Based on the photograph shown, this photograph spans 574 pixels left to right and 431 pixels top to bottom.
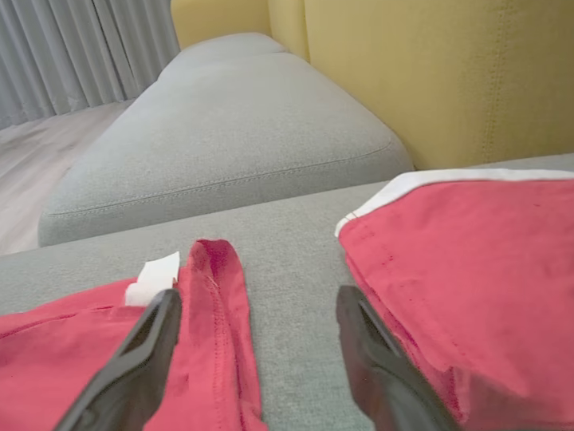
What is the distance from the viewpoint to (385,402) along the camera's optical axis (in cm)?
7.2

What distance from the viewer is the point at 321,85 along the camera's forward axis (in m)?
0.85

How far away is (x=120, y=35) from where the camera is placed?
3241mm

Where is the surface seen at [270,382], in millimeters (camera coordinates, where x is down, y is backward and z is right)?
(73, -165, -7)

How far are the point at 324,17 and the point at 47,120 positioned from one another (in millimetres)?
2983

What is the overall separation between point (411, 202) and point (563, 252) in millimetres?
75

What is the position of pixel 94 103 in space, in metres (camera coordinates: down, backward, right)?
(-0.970, -3.404, -1.669)

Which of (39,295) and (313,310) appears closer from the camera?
(313,310)

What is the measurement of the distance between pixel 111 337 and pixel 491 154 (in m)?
0.48

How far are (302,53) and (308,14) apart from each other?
0.18 meters

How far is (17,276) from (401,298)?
29.0cm

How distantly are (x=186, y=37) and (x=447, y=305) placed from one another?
2913mm

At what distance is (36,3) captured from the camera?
10.019ft

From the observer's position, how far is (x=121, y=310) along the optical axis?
0.20m

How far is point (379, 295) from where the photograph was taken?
0.18 metres

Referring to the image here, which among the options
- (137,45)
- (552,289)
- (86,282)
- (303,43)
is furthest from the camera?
(137,45)

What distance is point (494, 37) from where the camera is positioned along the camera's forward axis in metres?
0.46

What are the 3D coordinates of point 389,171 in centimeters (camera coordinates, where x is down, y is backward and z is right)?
(-5.8, -55.3, 13.6)

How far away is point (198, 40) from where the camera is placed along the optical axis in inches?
106.63

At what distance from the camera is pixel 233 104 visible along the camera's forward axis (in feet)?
2.46

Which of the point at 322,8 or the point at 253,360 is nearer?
the point at 253,360

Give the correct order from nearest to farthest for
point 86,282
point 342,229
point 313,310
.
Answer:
point 313,310
point 342,229
point 86,282

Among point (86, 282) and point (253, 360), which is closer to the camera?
point (253, 360)
